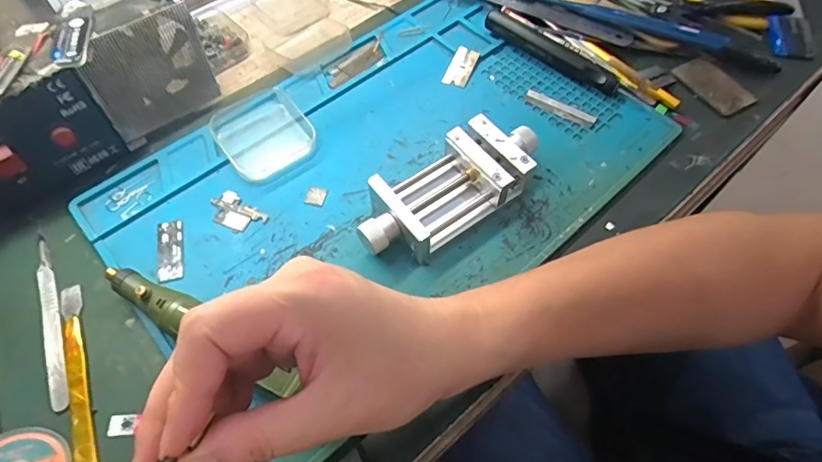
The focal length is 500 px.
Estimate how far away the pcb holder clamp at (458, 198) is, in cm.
32.7
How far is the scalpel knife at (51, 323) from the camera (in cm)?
30.0
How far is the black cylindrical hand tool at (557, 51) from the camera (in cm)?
41.2
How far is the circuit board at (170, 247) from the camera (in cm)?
32.1
